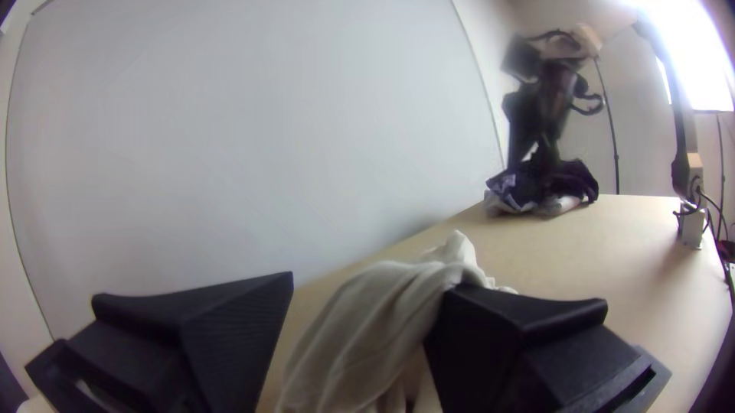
Seen from the camera, point column 537, row 165 lies at a depth of 58.3 cm.
Along the camera's viewing axis, point column 223, row 24 is 52.3 cm out.
The camera sees point column 451, row 33 at a depth of 90.7 cm.
Along the camera's viewing axis, point column 309, row 82 is 65.0 cm out.
The distance between the camera and point column 351, row 57 comes out to 70.1 cm.
A string stretched from point column 309, row 82 to point column 537, row 165 would measure 66.7 cm.
In camera coordinates, point column 304, row 175 has a depth of 66.2 cm.
